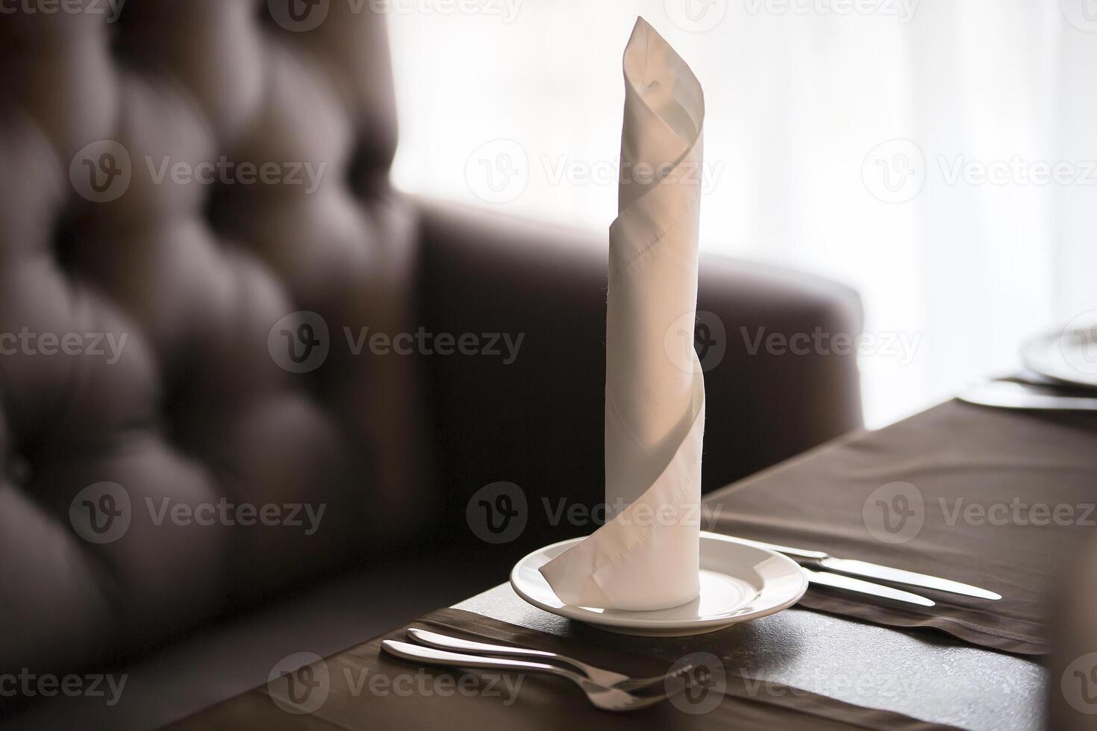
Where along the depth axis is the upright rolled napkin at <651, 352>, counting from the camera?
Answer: 36 inches
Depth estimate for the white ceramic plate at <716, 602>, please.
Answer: 38 inches
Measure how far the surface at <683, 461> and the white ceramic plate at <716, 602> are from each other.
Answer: 4 inches
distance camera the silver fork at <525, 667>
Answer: 35 inches
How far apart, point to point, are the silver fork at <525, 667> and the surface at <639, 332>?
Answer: 8 inches
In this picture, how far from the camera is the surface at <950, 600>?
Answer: 38 inches
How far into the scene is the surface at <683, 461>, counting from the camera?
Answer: 36 inches
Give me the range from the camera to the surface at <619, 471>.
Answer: 36 inches
